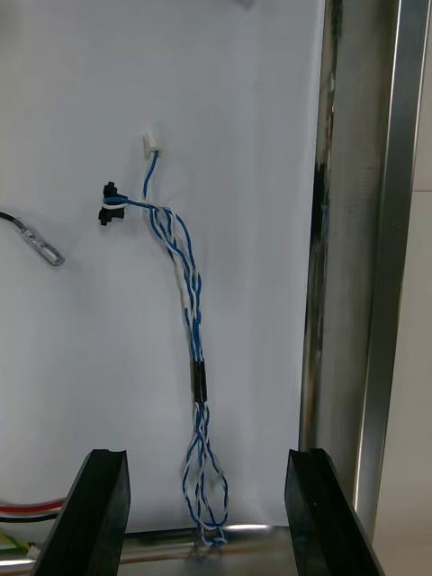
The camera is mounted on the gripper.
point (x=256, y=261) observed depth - 14.6 centimetres
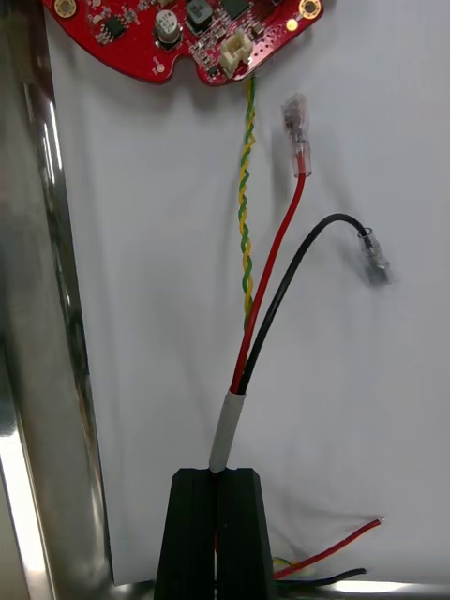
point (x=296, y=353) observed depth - 13.5 centimetres
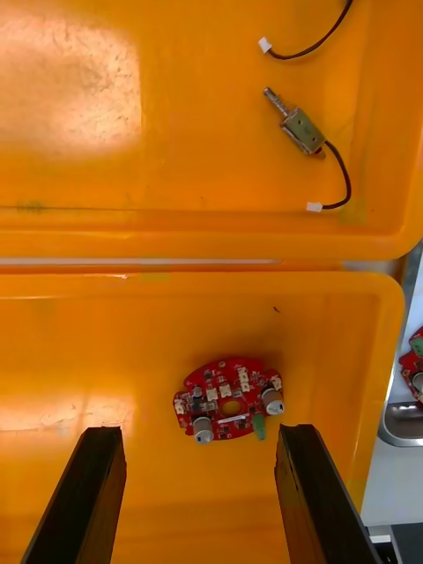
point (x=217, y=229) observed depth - 19.7 centimetres
